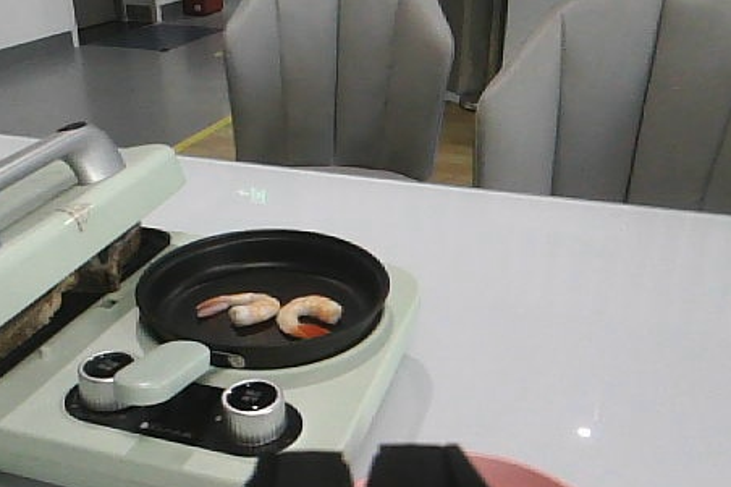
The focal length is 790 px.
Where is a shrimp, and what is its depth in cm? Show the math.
Position in the image: (319, 308)
Edge pixels: (277, 316), (340, 316)
Size in the image = 340 - 277 = 63 px
Actual size: about 4.0 cm
Distance = focal length * actual size / size in the image = 790 * 4.0 / 63 = 50.2 cm
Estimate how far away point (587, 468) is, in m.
0.483
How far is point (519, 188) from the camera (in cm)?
126.5
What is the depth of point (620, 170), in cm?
127.4
